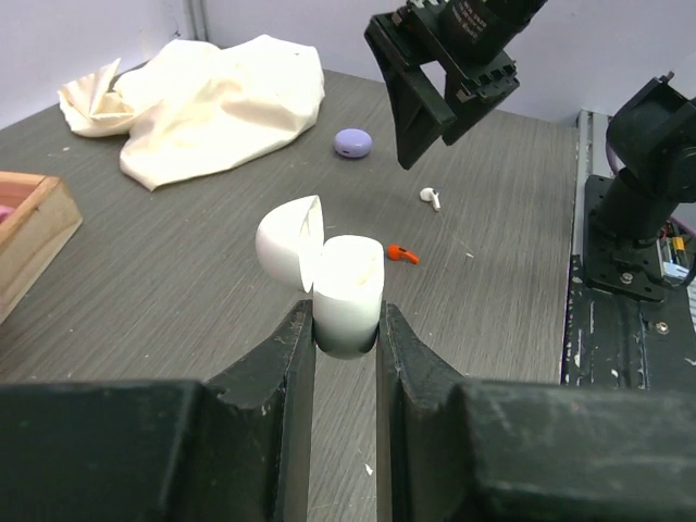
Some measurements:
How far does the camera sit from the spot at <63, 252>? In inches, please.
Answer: It's about 15.7 in away.
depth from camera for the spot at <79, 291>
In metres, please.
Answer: The depth is 0.367 m.
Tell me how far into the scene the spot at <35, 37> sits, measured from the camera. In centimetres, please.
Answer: It's 57.9 cm away.
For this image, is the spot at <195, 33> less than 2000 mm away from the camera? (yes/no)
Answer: Yes.
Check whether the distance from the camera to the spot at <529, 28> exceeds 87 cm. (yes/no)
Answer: No.
